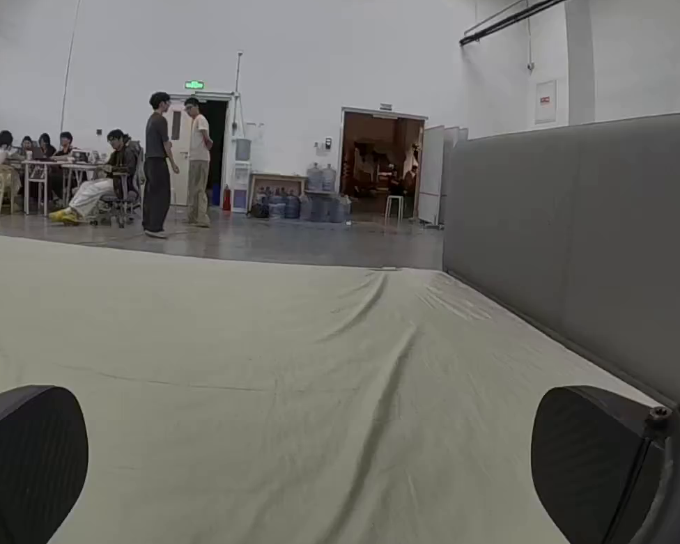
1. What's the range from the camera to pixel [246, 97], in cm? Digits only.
652.2
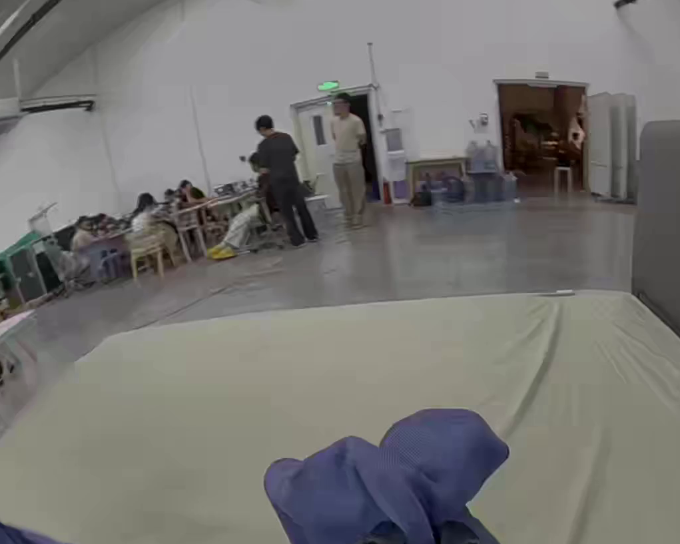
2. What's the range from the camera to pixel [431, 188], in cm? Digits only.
598.8
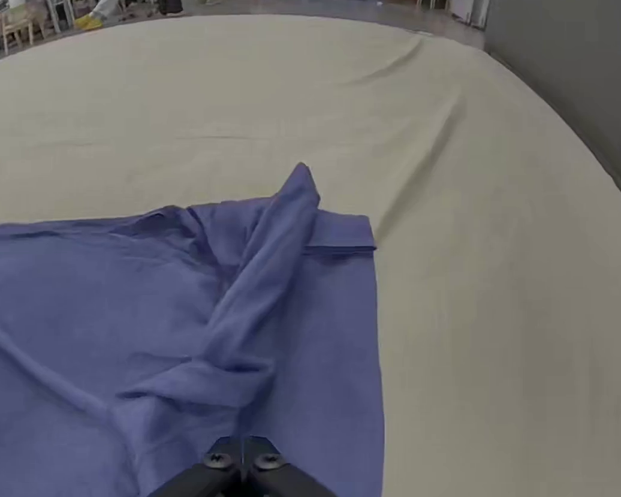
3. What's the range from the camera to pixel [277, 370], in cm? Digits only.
20.5
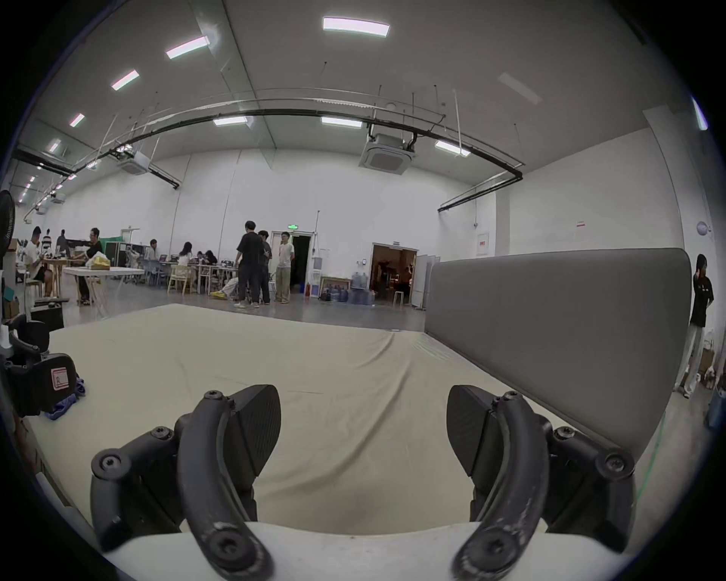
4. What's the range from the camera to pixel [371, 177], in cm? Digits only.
713.6
